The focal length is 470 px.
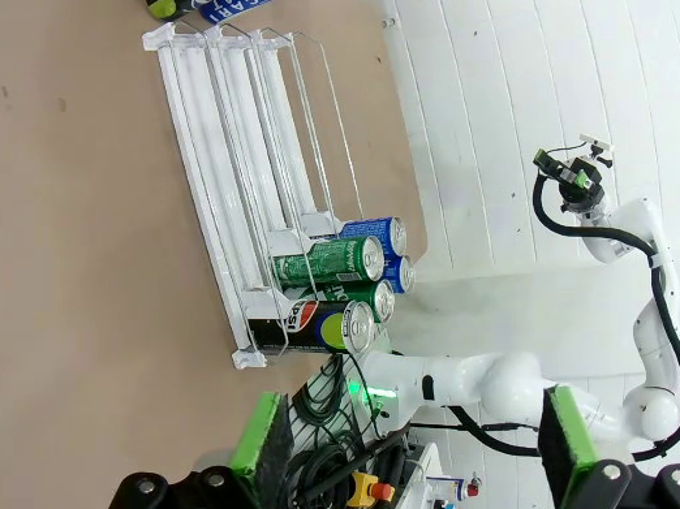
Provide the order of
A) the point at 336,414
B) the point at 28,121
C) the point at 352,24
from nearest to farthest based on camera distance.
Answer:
the point at 28,121 → the point at 352,24 → the point at 336,414

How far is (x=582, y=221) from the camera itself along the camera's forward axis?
0.853 metres

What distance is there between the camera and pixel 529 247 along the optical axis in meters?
1.855

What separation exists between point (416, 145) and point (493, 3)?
2.281ft

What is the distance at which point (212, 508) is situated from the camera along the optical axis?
0.283 feet

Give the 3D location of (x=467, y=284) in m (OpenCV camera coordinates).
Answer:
(0.554, 0.131, 2.009)

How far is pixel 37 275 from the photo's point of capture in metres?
0.324

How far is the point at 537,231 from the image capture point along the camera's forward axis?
182.3cm

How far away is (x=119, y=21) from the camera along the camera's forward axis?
15.60 inches

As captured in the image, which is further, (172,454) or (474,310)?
(474,310)

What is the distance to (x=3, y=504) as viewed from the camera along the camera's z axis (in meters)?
0.264

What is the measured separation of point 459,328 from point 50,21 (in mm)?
2004

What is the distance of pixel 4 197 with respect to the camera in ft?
0.986

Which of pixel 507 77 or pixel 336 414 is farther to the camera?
pixel 507 77

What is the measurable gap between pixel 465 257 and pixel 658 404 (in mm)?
1326

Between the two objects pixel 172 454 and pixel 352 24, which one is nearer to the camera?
pixel 172 454

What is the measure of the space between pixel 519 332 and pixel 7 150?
199.4cm

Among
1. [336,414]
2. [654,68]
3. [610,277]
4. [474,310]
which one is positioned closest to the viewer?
[336,414]

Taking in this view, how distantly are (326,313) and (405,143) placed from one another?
26.10 inches

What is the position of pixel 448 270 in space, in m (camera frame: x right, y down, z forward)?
(0.486, 0.070, 2.075)

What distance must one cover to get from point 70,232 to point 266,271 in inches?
9.95

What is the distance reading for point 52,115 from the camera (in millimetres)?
339

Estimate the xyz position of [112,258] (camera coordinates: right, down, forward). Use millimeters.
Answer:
(-204, 4, 391)
